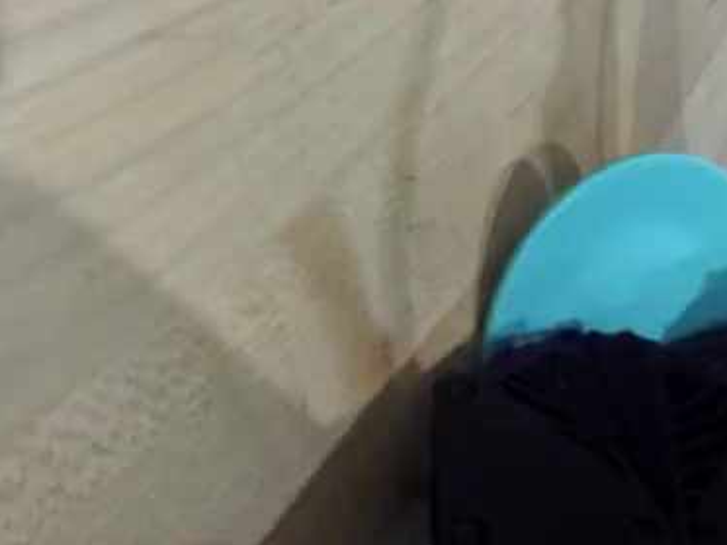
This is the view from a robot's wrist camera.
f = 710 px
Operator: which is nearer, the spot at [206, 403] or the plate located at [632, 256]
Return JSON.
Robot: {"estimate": "spot at [206, 403]"}
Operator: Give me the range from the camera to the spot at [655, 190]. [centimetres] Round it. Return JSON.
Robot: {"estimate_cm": 19}
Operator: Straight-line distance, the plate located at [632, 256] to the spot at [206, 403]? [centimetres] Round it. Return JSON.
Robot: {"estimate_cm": 13}
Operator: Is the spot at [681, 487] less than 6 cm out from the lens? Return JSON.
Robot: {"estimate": false}
